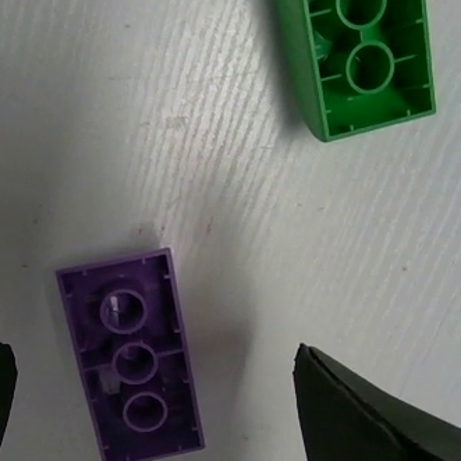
To get the green lego at 350,9 centred in the shot as soon as possible, should the camera turn right or left?
Answer:
Right
Would a gripper moving from the purple brick at 121,302 to the green lego at 350,9 need to go leftward in the frame?
Answer:
No
Assuming x increases rightward, does the purple brick at 121,302 have a smaller x-coordinate than the image's centre pixel?
Answer:
Yes
